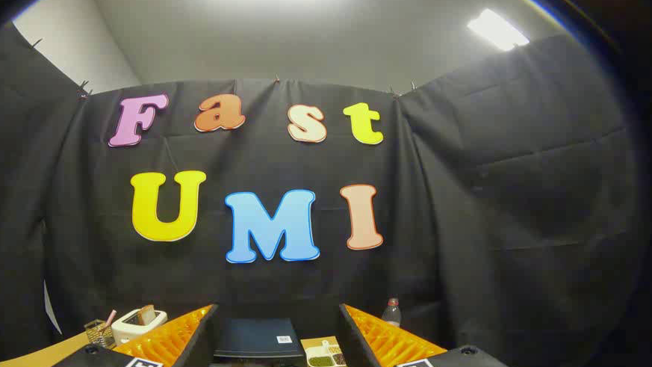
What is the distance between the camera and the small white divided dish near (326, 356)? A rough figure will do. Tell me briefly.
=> About 0.54m from the camera.
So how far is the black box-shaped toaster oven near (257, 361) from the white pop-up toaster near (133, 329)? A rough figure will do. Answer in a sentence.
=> It's about 0.36m.
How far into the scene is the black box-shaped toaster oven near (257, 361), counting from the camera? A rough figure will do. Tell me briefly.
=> 0.31m, roughly.
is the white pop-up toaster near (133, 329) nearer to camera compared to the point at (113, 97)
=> Yep
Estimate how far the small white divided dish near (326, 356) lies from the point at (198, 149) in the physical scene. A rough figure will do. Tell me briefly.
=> Somewhere around 1.03m.
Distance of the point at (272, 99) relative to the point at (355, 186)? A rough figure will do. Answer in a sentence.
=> That's roughly 0.66m.
